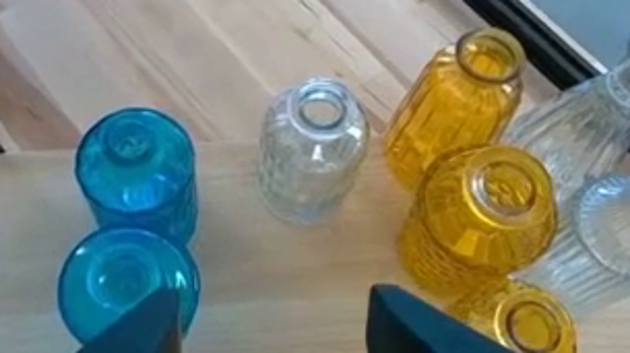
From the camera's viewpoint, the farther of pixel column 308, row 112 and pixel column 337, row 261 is pixel column 337, row 261.
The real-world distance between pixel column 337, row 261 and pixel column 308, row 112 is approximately 11 cm.
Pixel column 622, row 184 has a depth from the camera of 36 cm.
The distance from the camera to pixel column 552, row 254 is 38 cm.
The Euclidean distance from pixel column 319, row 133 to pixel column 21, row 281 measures 20 cm.
